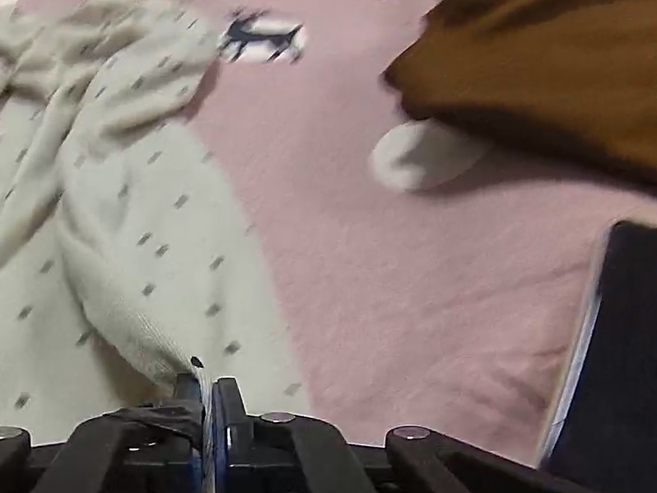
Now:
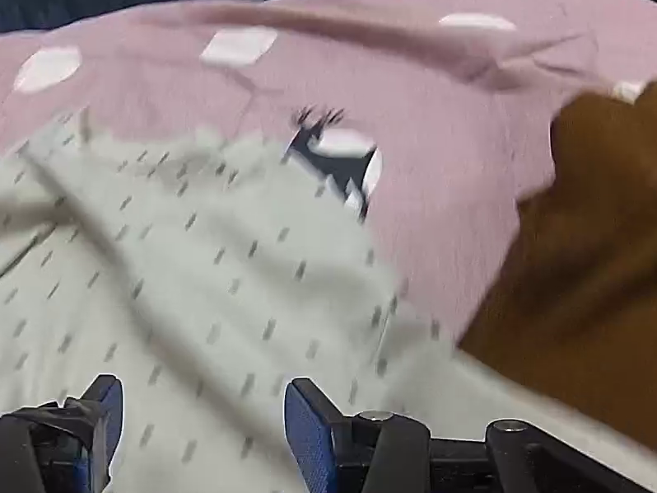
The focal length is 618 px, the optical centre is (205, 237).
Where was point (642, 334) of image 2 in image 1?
[529, 40]
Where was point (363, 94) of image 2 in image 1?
[282, 2]
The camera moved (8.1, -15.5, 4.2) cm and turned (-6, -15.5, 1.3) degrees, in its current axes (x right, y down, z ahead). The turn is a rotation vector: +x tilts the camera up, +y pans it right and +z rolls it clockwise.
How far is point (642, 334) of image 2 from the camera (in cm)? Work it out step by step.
Same point in image 1: (529, 40)
Lens distortion: too large to triangulate
Depth by eye ~ 15.5 cm
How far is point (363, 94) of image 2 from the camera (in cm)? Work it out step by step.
Same point in image 1: (282, 2)
Lens distortion: too large to triangulate
Depth by eye ~ 39.1 cm
